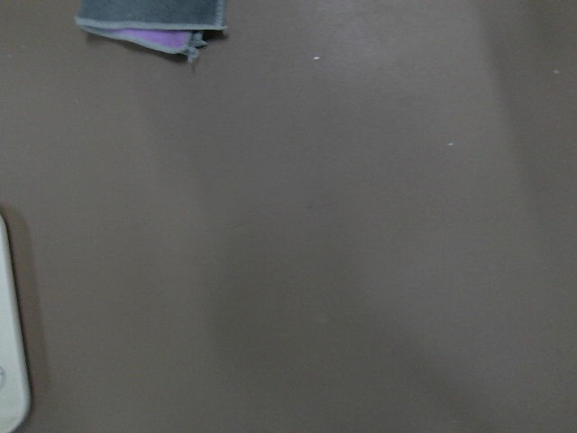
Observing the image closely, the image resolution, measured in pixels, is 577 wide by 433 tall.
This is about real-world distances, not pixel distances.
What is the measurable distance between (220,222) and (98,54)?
0.190 metres

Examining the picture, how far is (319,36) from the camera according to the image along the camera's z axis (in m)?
0.342

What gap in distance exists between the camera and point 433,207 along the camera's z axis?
12.80 inches

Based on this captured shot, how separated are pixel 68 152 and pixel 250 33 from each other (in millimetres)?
196

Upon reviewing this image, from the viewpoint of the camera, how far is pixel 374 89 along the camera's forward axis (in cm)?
33.4

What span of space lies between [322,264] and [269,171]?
8.9cm

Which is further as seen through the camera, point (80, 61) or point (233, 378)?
point (80, 61)

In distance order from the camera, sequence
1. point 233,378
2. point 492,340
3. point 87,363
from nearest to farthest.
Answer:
point 492,340
point 233,378
point 87,363

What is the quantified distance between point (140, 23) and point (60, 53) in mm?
86

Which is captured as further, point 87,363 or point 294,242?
point 87,363

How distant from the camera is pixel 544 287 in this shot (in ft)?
1.021

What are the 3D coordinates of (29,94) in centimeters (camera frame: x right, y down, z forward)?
(-24.2, -11.3, 38.7)

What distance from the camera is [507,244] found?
0.316 m

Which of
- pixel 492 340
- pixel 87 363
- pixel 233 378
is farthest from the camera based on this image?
pixel 87 363

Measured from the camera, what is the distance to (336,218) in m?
0.338

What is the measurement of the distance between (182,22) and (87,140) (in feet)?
0.441

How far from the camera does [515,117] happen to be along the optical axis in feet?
1.039

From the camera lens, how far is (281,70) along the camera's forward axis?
0.347 meters

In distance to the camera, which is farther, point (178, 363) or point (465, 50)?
point (178, 363)

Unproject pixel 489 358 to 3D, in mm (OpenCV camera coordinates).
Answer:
(152, 109, 317)

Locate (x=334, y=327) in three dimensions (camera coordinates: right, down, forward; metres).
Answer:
(0.037, 0.091, 0.338)

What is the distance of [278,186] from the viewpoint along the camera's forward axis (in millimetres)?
347

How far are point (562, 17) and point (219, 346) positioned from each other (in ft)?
1.226
